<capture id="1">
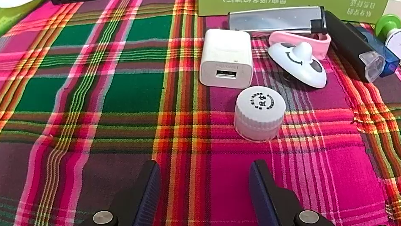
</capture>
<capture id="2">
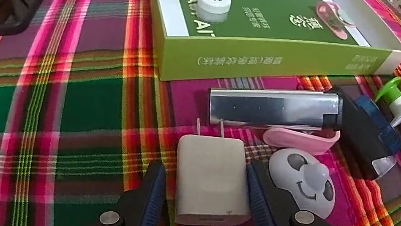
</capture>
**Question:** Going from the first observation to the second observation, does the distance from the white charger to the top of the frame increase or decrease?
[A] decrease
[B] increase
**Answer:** B

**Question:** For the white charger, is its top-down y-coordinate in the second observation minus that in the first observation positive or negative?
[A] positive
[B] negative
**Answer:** A

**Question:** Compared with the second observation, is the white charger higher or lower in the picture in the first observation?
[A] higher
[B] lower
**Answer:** A

